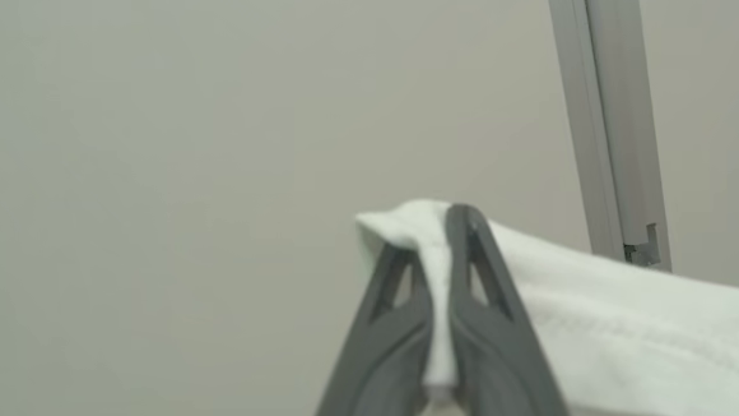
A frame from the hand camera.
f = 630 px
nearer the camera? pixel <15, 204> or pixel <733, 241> Pixel <15, 204> is in front.
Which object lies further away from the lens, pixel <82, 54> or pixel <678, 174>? Pixel <678, 174>.
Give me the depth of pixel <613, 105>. The depth is 16.9 in.
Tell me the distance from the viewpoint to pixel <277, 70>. The camera is 15.5 in from pixel <277, 70>.
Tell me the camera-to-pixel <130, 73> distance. I'd say 15.1 in.
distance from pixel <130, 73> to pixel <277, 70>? Roughly 3.3 in.
